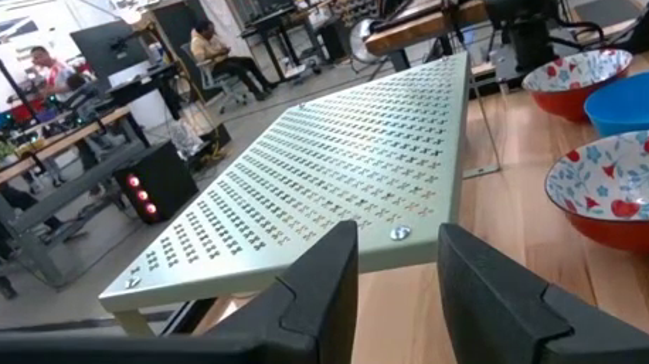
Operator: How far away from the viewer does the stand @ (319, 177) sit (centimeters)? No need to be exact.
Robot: about 32 centimeters
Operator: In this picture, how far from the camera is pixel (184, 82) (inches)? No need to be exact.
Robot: about 193 inches
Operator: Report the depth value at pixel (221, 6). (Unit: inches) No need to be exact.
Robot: about 201 inches
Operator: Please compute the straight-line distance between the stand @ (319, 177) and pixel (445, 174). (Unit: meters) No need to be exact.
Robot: about 0.10 meters
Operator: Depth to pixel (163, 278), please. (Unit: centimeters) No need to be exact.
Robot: about 28 centimeters
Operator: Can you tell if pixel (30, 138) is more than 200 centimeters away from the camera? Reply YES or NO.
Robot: YES
